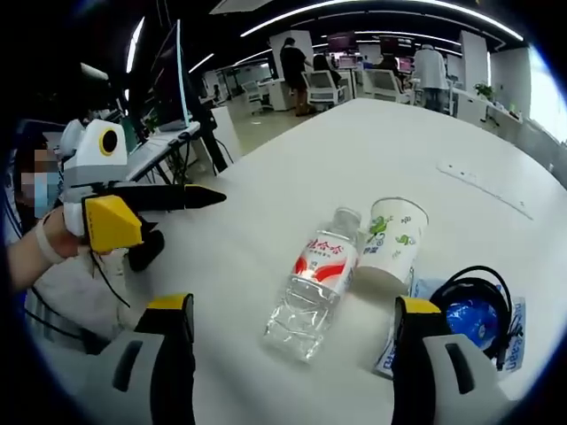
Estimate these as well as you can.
**Depth reading at the big white table at [372, 133], in inches? No need to be exact. Say it as you would aloud.**
Eighteen inches

**Based on this photo, what's the distance between the spot at pixel [293, 290] and the paper cup at [394, 239], in inches? No need to be exact. Say it as you would aloud.**
Four inches

**Looking at this photo, what's the depth of the spot at pixel [293, 290], in inches? No need to be exact. Say it as you would aloud.**
Six inches

**Depth reading at the paper cup at [394, 239], in inches? No need to be exact. Say it as you would aloud.**
Six inches

**Which has the larger distance to the camera, the spot at pixel [196, 253] or the spot at pixel [412, 213]?**
The spot at pixel [196, 253]

**Is the spot at pixel [264, 120] at a shallower depth than the spot at pixel [185, 319]? Reply YES or NO.**
NO

**Q: distance between the big white table at [372, 133] and the spot at pixel [196, 253], in inches? No need to be exact. Say it as you would aloud.**
Twenty inches

**Which is the more faraway one, the spot at pixel [246, 121] or the spot at pixel [275, 227]?**
The spot at pixel [246, 121]

